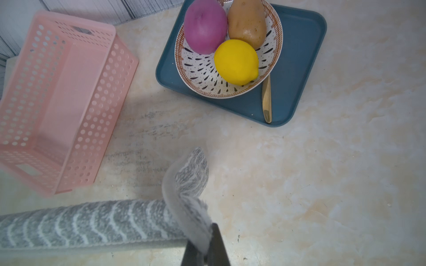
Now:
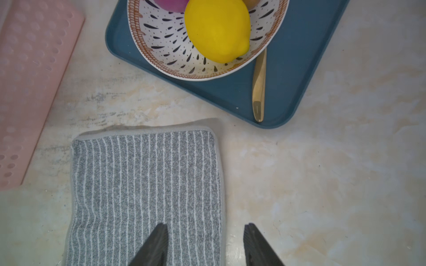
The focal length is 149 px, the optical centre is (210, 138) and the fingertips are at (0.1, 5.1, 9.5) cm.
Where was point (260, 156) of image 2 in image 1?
[272, 147]
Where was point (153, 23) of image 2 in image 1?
[189, 62]
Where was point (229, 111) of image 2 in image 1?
[246, 117]
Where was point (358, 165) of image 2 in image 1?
[344, 148]
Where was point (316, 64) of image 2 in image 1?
[306, 80]
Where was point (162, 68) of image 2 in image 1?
[200, 92]
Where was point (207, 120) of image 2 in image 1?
[230, 125]
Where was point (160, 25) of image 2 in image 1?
[194, 63]
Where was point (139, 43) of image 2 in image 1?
[183, 77]
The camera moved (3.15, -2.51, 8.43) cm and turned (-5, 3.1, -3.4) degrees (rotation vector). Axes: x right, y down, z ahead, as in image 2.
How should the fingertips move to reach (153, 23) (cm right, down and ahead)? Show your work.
Match in image 1: (189, 62)
Lens distortion: small
Corrected for the turn = (189, 62) rotated by (5, -3.1, 3.4) degrees = (185, 43)
Shift in x = 185 - 153 = 32 px
Pixels from centre = 185 - 210 = -25 px
Depth = (focal length * move right - pixels from centre * move ahead) / shift = (149 * 3.15 - (-25) * 8.43) / 32 = (469.35 - (-210.75)) / 32 = 680.1 / 32 = 21.3 cm
Right of the camera ≈ -8.2 cm
Down from the camera ≈ -15.3 cm
From the fingertips = (right, down, depth) - fingertips = (-8.2, -15.3, 21.3) - (0.1, 5.1, 9.5) = (-8.3, -20.4, 11.8) cm
Would closing now pinch that exact spot? no
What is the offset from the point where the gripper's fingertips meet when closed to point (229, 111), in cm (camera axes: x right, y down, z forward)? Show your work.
Match in image 1: (246, 117)
Lens distortion: small
Corrected for the turn = (246, 117) rotated by (5, -3.1, 3.4) degrees = (240, 106)
Shift in x = 240 - 229 = 11 px
Pixels from centre = 240 - 210 = 30 px
Depth = (focal length * move right - pixels from centre * move ahead) / shift = (149 * 3.15 - 30 * 8.43) / 11 = (469.35 - 252.9) / 11 = 216.45 / 11 = 19.7 cm
Right of the camera ≈ 2.4 cm
Down from the camera ≈ -3.3 cm
From the fingertips = (right, down, depth) - fingertips = (2.4, -3.3, 19.7) - (0.1, 5.1, 9.5) = (2.3, -8.4, 10.2) cm
Would closing now pinch that exact spot? no
